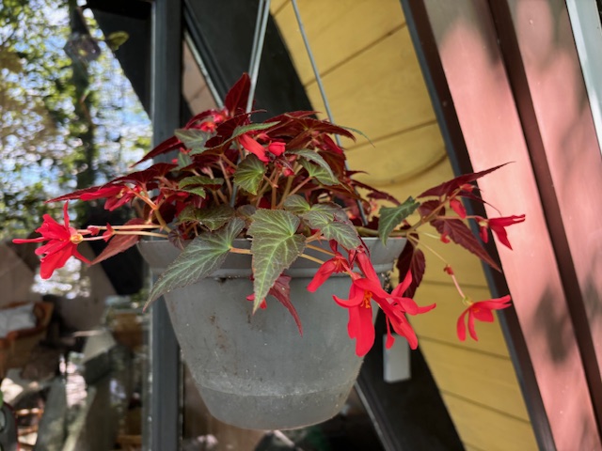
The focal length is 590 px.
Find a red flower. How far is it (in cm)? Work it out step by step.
Location: (385, 303)
Endpoints: (357, 254), (413, 348)
Apparent size = sqrt((413 - 357)^2 + (348 - 254)^2) = 109 px
Real size ≈ 9.1 cm
Distance from the camera = focal length * real size / apparent size = 590 * 9.1 / 109 = 49.3 cm
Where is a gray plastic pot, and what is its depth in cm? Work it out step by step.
Location: (265, 340)
Endpoints: (169, 312), (359, 366)
Apparent size = sqrt((359 - 169)^2 + (366 - 312)^2) = 198 px
Real size ≈ 20.9 cm
Distance from the camera = focal length * real size / apparent size = 590 * 20.9 / 198 = 62.3 cm
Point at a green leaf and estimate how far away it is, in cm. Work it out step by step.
Location: (273, 248)
Endpoints: (256, 309), (282, 209)
Apparent size = sqrt((282 - 256)^2 + (309 - 209)^2) = 103 px
Real size ≈ 8.7 cm
Distance from the camera = focal length * real size / apparent size = 590 * 8.7 / 103 = 49.8 cm
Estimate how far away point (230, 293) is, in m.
0.608
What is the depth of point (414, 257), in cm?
70.3
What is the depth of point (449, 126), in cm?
83.5
